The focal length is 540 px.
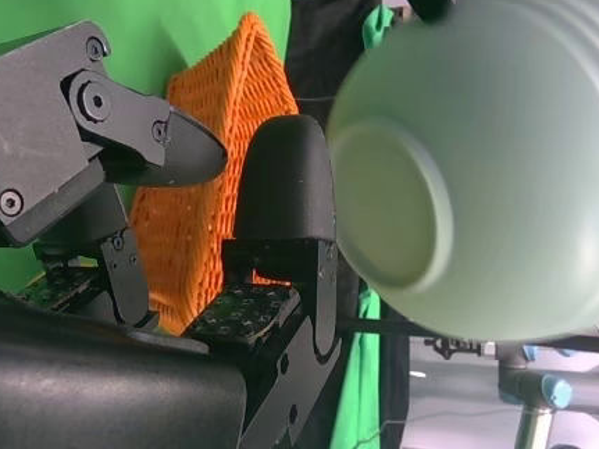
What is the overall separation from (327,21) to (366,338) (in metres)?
0.697

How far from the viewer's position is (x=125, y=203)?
0.412 m

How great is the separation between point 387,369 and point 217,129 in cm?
93.6

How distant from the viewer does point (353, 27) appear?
3.941 ft

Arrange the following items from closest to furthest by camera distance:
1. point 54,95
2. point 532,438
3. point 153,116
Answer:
point 54,95, point 153,116, point 532,438

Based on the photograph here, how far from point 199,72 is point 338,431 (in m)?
0.636

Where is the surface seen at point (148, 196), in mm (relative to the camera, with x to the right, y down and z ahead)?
(-118, -21, 413)

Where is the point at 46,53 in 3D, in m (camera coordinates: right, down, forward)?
(-0.046, -0.031, 0.097)

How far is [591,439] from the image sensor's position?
1577mm

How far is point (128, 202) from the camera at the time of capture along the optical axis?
417 mm

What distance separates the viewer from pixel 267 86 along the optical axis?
528 mm

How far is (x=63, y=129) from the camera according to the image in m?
0.100

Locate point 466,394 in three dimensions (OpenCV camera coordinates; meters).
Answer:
(0.499, 0.511, 1.650)

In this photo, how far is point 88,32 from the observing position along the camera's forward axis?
0.353ft

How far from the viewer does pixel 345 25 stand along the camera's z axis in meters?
1.207

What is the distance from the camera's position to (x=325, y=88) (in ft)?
3.775

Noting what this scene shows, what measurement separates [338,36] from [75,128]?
3.831 feet

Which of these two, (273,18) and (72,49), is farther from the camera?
(273,18)

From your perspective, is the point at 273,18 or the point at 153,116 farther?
the point at 273,18

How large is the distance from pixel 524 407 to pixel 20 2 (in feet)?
4.681

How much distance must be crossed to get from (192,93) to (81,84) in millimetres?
356

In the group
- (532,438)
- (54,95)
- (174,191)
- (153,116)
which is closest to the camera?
(54,95)

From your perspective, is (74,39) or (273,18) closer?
(74,39)
